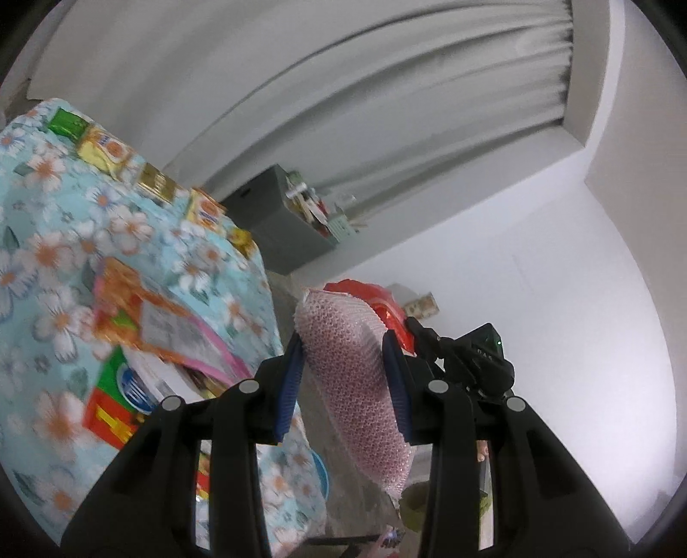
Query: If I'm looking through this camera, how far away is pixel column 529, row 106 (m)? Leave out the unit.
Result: 1.187
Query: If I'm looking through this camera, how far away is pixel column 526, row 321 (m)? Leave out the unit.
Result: 1.615
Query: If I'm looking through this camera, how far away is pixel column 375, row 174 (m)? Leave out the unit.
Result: 1.553
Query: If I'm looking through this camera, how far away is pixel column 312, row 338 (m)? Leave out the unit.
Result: 0.111
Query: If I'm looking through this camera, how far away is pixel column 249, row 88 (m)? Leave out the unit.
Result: 0.756
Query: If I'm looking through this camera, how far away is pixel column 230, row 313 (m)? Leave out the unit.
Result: 0.388
